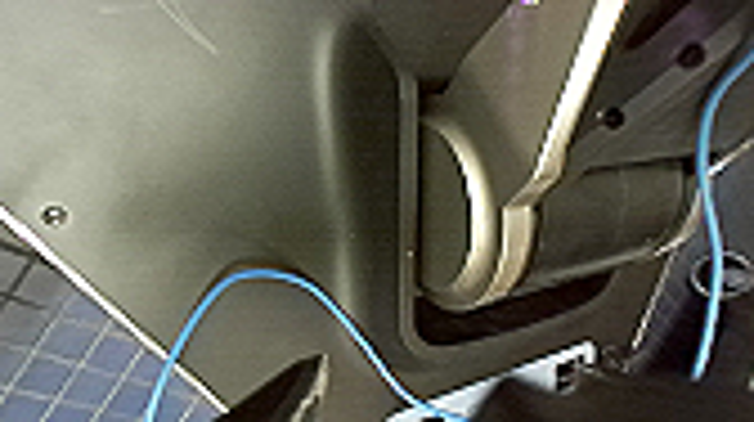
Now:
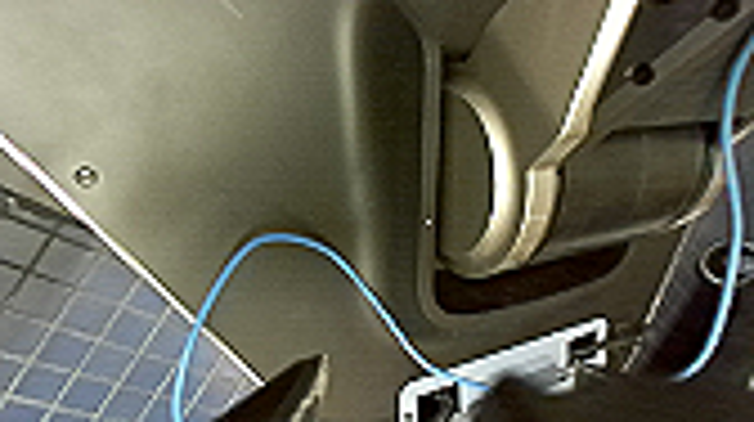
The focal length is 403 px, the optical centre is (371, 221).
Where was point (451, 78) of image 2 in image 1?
[428, 111]
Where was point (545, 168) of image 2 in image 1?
[521, 206]
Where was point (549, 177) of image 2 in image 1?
[526, 214]
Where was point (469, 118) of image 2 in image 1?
[446, 155]
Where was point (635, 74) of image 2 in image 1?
[605, 117]
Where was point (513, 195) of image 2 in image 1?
[491, 231]
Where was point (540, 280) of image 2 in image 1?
[525, 307]
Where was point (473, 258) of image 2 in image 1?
[453, 290]
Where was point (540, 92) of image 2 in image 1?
[515, 131]
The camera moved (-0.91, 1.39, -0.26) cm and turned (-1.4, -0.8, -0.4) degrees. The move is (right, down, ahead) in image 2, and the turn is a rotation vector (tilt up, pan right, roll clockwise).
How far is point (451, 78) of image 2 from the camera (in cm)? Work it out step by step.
In image 1: (428, 111)
Lens distortion: small
Corrected for the turn = (428, 111) rotated by (1.4, 0.8, 0.4) degrees = (435, 101)
Disparity in y = 101 - 78 = 23 px
Pixels from centre = 101 - 221 = -120 px
Depth = (focal length × move down - pixels from centre × move ahead) / disparity = (403 × 1.39 - (-120) × (-0.26)) / 23 = (560.17 - 31.2) / 23 = 528.97 / 23 = 23.0 cm
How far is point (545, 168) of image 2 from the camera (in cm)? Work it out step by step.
In image 1: (521, 206)
Lens distortion: small
Corrected for the turn = (521, 206) rotated by (1.4, 0.8, 0.4) degrees = (528, 197)
Disparity in y = 197 - 168 = 29 px
Pixels from centre = 197 - 221 = -24 px
Depth = (focal length × move down - pixels from centre × move ahead) / disparity = (403 × 1.39 - (-24) × (-0.26)) / 29 = (560.17 - 6.24) / 29 = 553.93 / 29 = 19.1 cm
